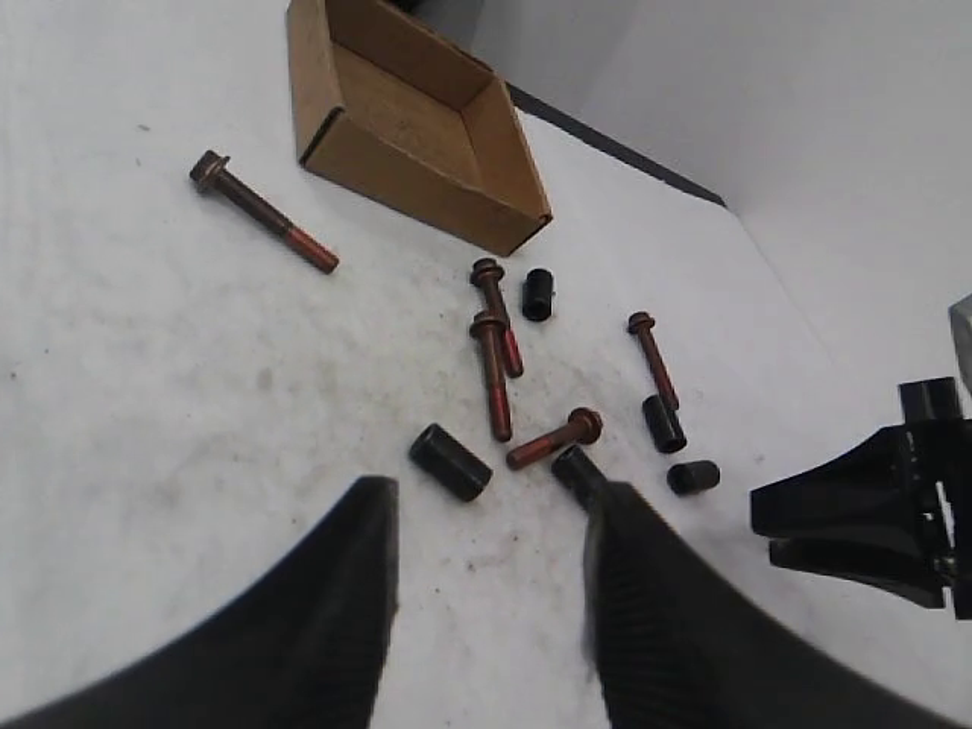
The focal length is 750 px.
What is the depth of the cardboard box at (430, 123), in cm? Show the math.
True span ≈ 16.1 cm
Edges: (291, 61), (536, 171)
Span in pixels = √((536 − 291)² + (171 − 61)²) = 269 px
Distance = focal length × true span ÷ span in pixels = 750 × 16.1 ÷ 269 = 44.9 cm
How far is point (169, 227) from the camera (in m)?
0.307
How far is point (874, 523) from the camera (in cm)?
31.2
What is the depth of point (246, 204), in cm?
33.4
